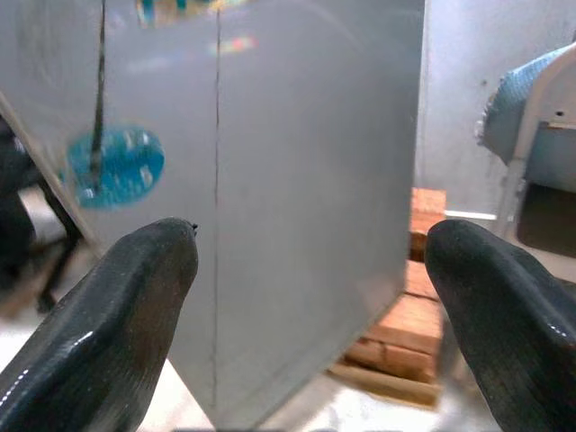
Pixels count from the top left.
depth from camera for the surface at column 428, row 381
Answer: around 0.770 metres
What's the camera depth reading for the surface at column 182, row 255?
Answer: around 0.088 metres
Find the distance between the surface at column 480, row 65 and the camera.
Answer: around 0.831 metres
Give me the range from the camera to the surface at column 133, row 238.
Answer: around 0.079 metres
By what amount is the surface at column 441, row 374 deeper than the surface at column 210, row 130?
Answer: around 0.497 metres
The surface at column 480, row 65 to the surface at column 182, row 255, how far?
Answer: around 0.944 metres
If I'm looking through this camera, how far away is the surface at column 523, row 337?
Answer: around 0.063 metres
